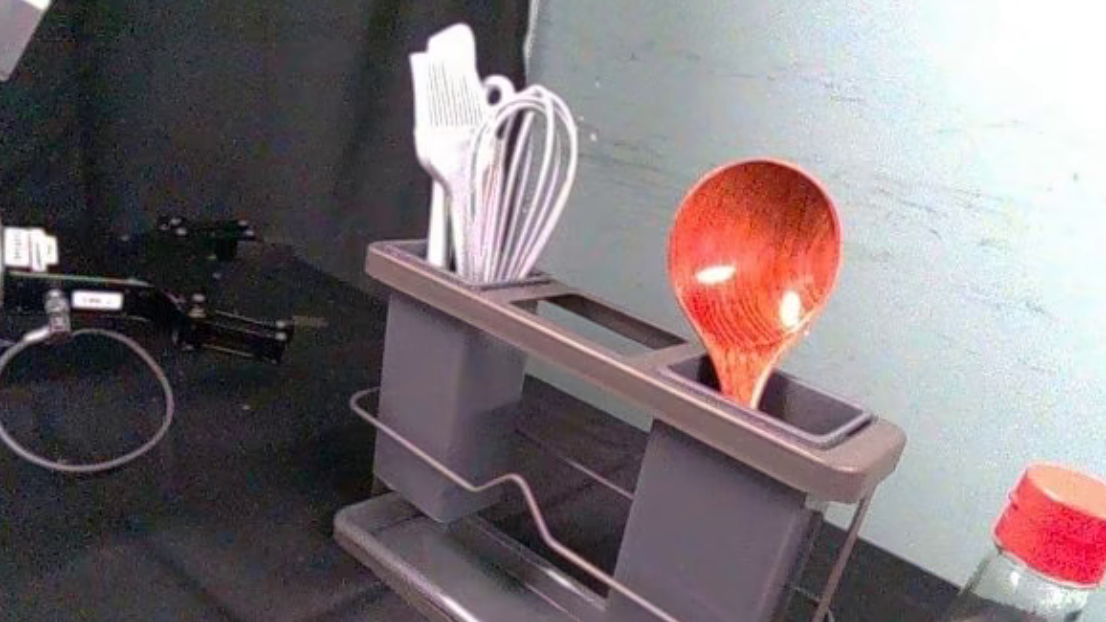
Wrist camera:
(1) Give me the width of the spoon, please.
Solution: roughly 6.1 centimeters
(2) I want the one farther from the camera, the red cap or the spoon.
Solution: the spoon
